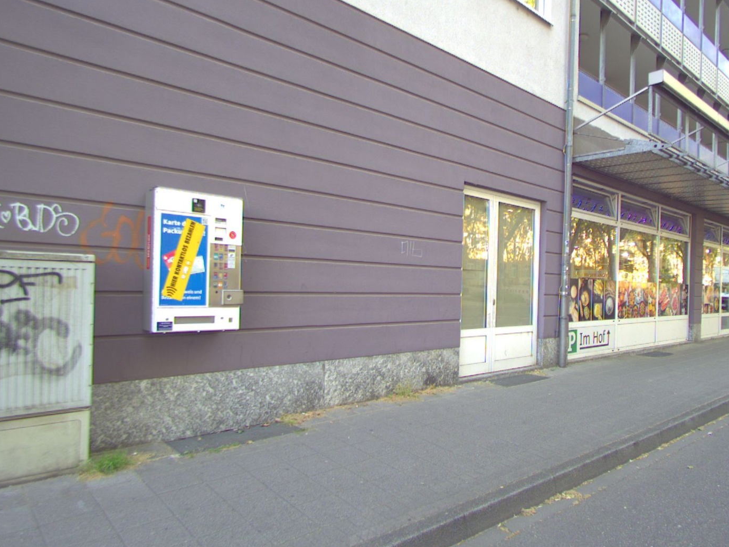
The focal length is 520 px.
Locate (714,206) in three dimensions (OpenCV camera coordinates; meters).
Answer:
(8.60, -1.59, 12.33)

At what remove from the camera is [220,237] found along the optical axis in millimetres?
4192

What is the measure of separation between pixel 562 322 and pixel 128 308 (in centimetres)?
623

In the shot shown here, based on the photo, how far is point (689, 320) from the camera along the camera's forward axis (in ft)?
39.0

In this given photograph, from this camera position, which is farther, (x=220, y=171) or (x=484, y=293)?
(x=484, y=293)

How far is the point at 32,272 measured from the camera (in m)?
3.36

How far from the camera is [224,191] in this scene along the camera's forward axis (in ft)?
14.8

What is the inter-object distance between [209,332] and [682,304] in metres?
11.2

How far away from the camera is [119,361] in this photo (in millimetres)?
3990

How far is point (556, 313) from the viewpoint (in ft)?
25.9

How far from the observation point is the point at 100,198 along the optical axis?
3916 mm

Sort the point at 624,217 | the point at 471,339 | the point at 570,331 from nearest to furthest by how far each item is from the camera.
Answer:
1. the point at 471,339
2. the point at 570,331
3. the point at 624,217

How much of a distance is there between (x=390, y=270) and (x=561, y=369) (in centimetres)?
349

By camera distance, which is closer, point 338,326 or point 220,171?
point 220,171

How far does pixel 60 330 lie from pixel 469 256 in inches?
187

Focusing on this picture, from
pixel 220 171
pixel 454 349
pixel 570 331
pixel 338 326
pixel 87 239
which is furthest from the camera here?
pixel 570 331

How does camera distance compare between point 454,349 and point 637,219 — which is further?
point 637,219

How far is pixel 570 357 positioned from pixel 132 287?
6.64 meters

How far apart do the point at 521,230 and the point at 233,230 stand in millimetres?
4698

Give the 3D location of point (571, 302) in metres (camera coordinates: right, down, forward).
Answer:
(3.33, 0.45, 8.21)

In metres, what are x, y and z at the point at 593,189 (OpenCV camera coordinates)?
(4.22, -1.49, 9.39)

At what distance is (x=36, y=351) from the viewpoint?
3388 millimetres

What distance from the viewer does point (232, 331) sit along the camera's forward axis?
4.54m
